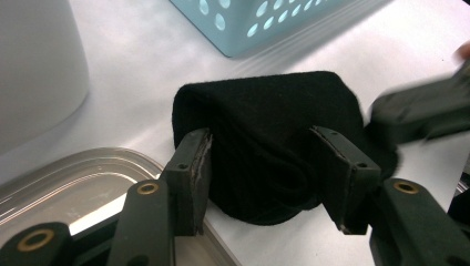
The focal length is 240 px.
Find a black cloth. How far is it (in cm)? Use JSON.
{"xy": [259, 111], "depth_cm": 9.5}
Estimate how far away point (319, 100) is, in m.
0.112
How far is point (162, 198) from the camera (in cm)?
6.2
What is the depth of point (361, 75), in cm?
19.0
